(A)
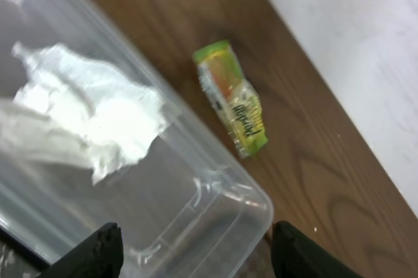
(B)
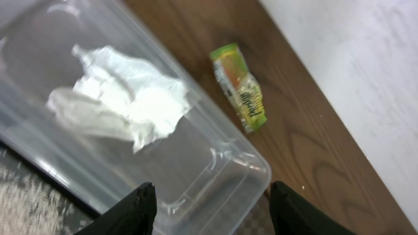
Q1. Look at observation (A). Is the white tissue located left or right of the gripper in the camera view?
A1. left

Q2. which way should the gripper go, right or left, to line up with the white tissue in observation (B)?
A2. left

